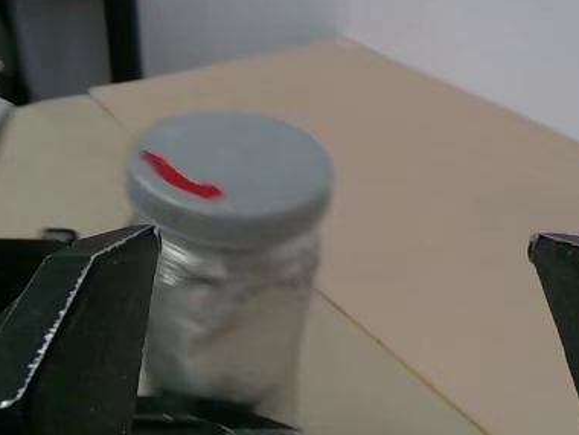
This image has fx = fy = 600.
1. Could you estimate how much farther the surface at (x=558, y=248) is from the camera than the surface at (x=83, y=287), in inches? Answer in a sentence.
It's 0.8 inches farther away.
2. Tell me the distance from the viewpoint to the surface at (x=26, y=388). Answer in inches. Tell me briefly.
Somewhere near 2.3 inches.
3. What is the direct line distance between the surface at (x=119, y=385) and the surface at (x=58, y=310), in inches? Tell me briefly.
Best guess: 0.7 inches.
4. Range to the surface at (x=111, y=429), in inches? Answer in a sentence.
It's about 3.1 inches away.
